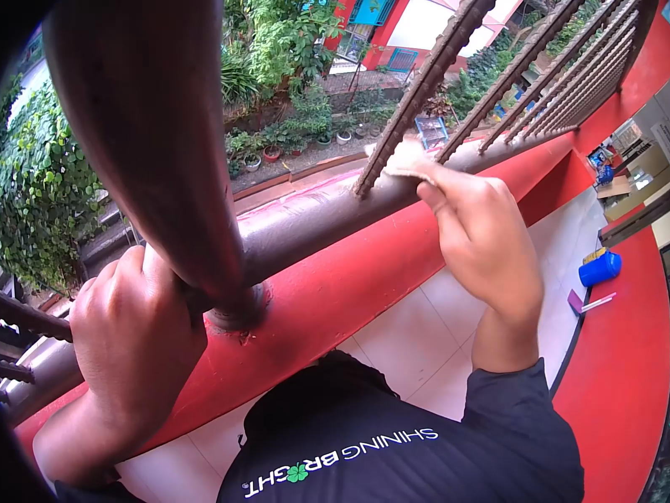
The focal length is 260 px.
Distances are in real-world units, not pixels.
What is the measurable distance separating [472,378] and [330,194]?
29.8cm

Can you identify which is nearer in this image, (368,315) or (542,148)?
(368,315)

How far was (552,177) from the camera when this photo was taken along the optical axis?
1003mm

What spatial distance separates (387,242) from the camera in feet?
0.967

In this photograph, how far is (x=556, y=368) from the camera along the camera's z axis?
5.234 ft

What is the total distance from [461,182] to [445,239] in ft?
0.137

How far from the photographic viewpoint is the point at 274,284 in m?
0.247

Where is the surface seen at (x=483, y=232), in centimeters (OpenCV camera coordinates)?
(9.5, -1.2, 14.6)

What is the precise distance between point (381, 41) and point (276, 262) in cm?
850.5

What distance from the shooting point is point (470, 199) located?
5.89 inches

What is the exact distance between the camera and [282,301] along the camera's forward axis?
0.242m

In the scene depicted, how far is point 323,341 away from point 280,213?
0.130 metres

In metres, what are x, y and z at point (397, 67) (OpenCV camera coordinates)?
(1.835, -5.949, 6.595)

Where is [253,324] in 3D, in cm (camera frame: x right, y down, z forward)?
(-7.7, 6.6, 22.4)

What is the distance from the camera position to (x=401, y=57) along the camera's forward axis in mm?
6615

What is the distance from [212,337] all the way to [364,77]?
7.462 m

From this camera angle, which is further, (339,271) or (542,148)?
(542,148)

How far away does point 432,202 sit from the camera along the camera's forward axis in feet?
0.614

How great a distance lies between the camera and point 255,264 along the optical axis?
16.2 cm

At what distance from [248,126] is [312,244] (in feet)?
18.709
